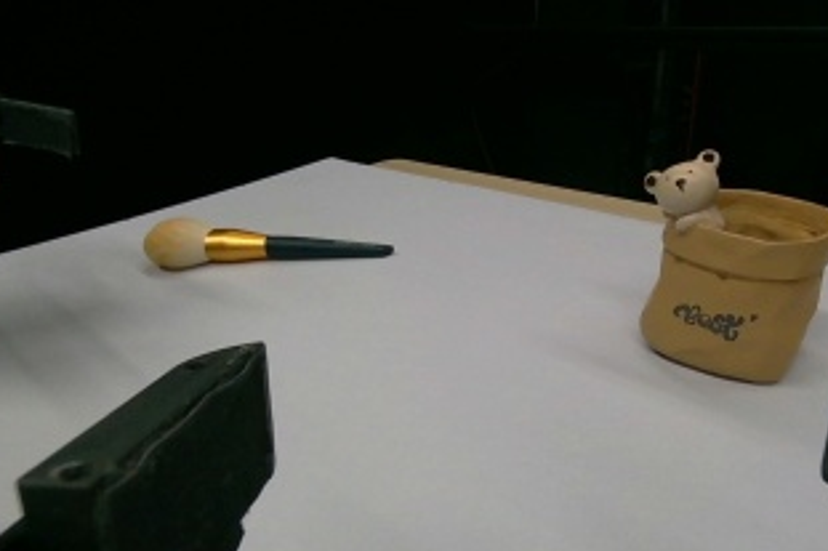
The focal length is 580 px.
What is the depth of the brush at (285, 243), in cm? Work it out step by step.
Actual size ≈ 17.0 cm
Opposite edges: (145, 243), (374, 243)
Size in pixels = 374 − 145 = 229 px
Distance = focal length × actual size ÷ size in pixels = 580 × 17.0 ÷ 229 = 43.1 cm
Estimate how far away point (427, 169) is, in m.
0.722
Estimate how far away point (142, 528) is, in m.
0.061
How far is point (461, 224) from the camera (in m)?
0.499
